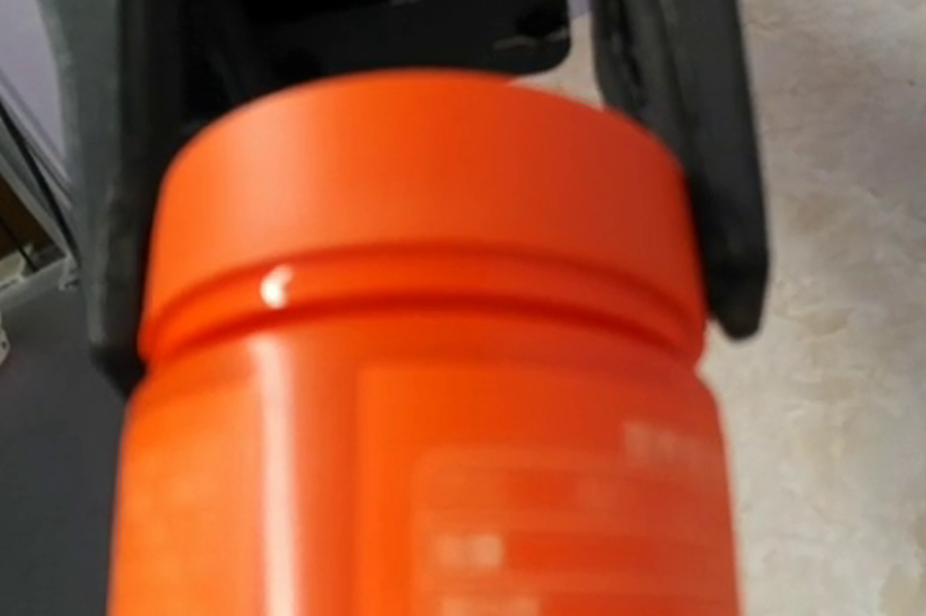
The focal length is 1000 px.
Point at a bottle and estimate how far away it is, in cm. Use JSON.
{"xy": [425, 478], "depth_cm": 6.1}
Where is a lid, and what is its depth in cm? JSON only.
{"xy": [412, 159], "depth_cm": 7.2}
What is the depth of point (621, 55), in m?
0.12
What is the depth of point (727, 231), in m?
0.09
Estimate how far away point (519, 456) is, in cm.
6.2
